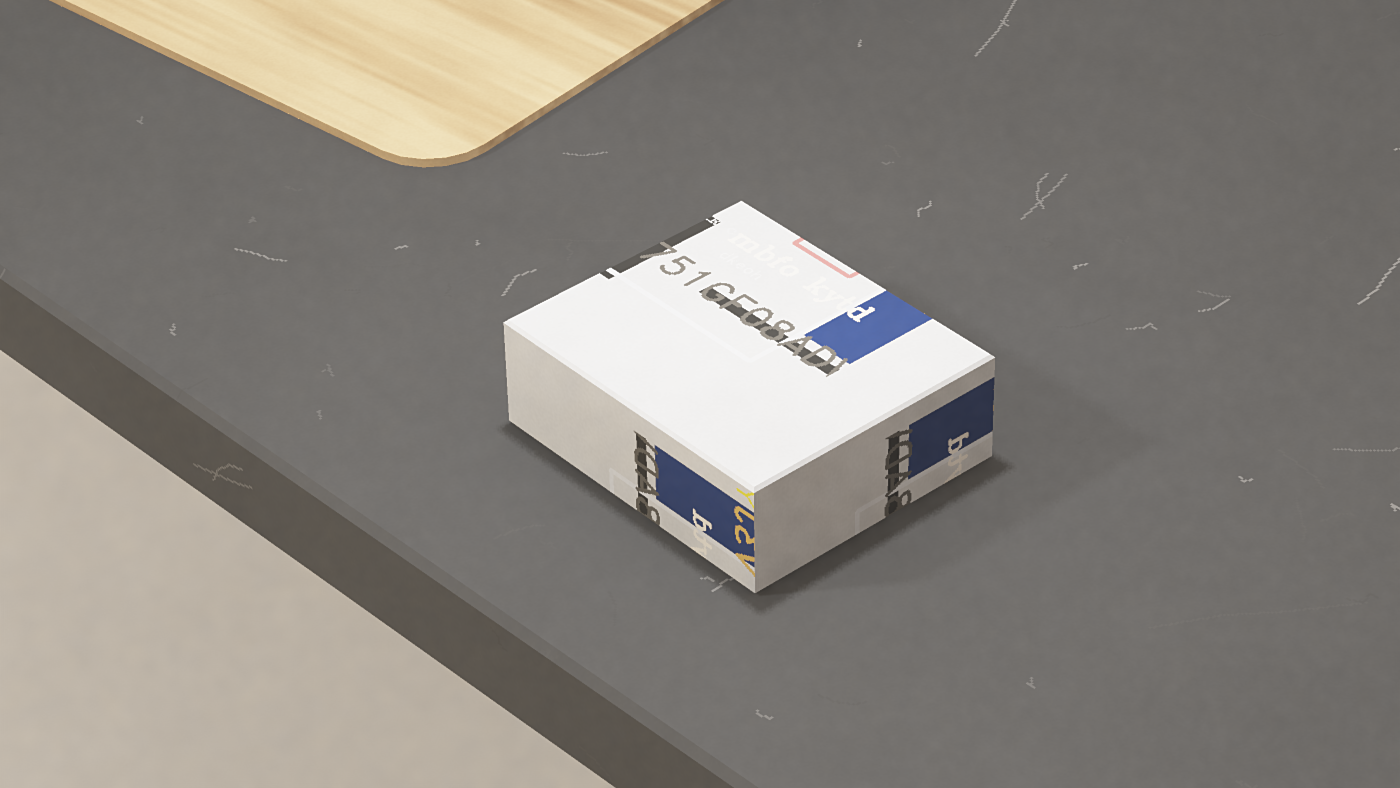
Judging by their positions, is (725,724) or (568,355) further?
(568,355)

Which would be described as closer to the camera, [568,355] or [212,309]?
[568,355]

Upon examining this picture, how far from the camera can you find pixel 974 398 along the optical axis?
86.7 cm

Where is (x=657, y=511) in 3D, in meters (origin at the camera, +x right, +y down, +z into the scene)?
(-0.009, 0.025, 0.862)

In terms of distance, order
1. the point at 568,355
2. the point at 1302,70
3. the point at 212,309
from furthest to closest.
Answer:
the point at 1302,70 > the point at 212,309 > the point at 568,355

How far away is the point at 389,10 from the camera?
1.035 meters

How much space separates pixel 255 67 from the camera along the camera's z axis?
3.325ft

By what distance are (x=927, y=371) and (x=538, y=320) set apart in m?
0.087

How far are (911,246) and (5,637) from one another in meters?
0.954

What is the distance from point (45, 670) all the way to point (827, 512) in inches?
39.65

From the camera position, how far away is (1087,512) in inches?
34.10

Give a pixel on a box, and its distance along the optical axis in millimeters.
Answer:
(749, 393), 855 millimeters

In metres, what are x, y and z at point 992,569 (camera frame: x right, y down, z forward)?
(0.062, 0.037, 0.851)

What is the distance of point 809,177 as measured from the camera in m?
0.973

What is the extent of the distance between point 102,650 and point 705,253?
3.158 feet

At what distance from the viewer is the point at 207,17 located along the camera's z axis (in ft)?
3.390

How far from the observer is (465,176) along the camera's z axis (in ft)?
3.202

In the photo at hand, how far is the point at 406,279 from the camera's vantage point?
941 millimetres
